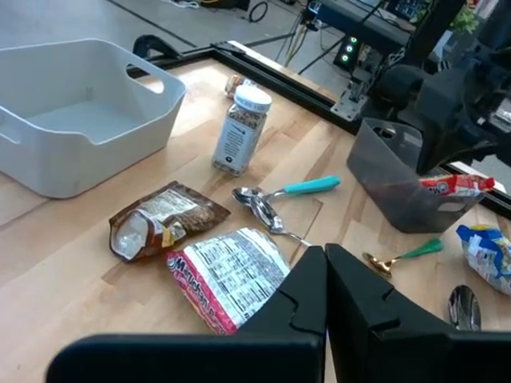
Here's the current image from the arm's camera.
Calling sorted(objects, key=lambda o: o.y) on pixel coordinates with y pointing down, which is first, the small bottle at (247, 113) or the brown packet at (172, 214)? Return JSON. -> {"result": "the small bottle"}
Taking the small bottle at (247, 113) as zero, is the gripper's sideways error toward the camera's left or right? Return JSON. -> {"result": "right"}
If you scatter-plot the objects' pixel coordinates on matplotlib's default y-up axes without inverting them, which of the small bottle at (247, 113) or the brown packet at (172, 214) is plotted higher? Return JSON. -> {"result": "the brown packet"}
